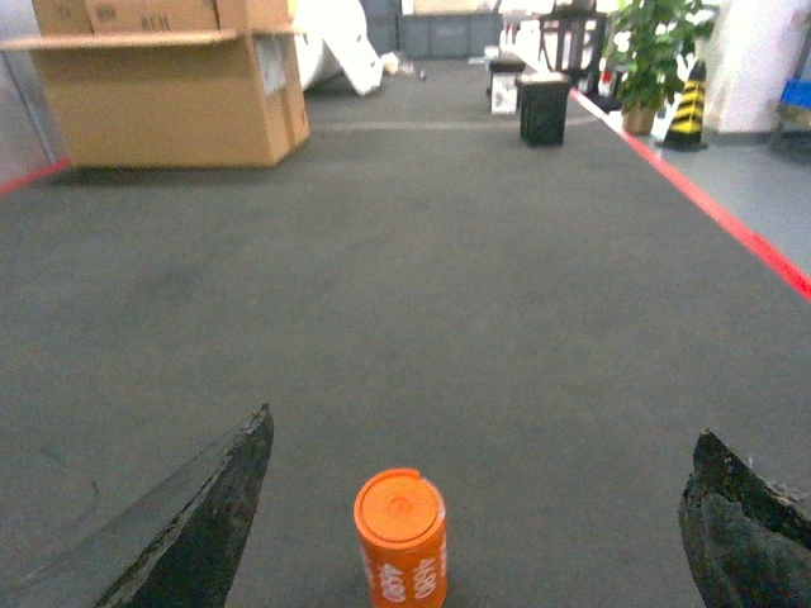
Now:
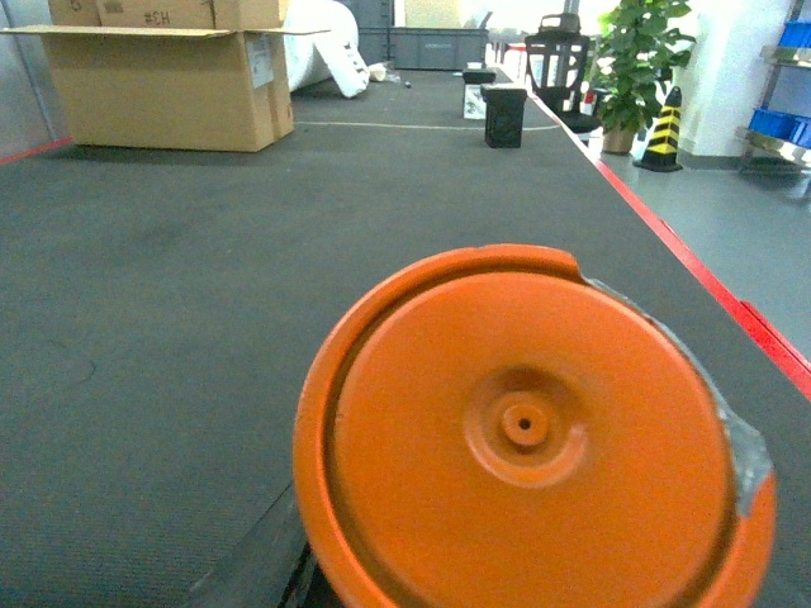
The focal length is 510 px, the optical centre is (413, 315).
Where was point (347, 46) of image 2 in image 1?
[358, 39]
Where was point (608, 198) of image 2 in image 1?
[681, 206]
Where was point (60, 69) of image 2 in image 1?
[53, 86]
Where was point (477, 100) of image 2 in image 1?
[505, 93]
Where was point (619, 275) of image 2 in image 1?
[726, 315]
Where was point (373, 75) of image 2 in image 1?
[386, 68]
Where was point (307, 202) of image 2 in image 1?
[336, 228]
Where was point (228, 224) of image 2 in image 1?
[249, 264]
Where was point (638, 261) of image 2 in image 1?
[743, 293]
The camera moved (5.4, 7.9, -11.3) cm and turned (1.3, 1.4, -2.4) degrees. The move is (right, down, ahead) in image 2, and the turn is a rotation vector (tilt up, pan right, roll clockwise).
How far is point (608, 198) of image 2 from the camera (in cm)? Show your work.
In image 1: (681, 206)
Lens distortion: small
With the camera's turn undone = (681, 206) rotated by (-1.3, -1.4, 2.4) degrees = (668, 230)
Disparity in x = 668 - 608 = 60 px
Pixels from centre = 668 - 413 = 255 px
Depth = (focal length * move right - pixels from centre * move ahead) / disparity = (510 * 5.4 - 255 * (-11.3)) / 60 = (2754 - (-2881.5)) / 60 = 5635.5 / 60 = 93.9 cm
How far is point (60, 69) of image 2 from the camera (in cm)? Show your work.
In image 1: (53, 86)
Lens distortion: small
With the camera's turn undone = (53, 86) rotated by (-1.3, -1.4, 2.4) degrees = (48, 81)
Disparity in x = 48 - 60 = -12 px
Pixels from centre = 48 - 413 = -365 px
Depth = (focal length * move right - pixels from centre * move ahead) / disparity = (510 * 5.4 - (-365) * (-11.3)) / (-12) = (2754 - 4124.5) / (-12) = -1370.5 / (-12) = 114.2 cm
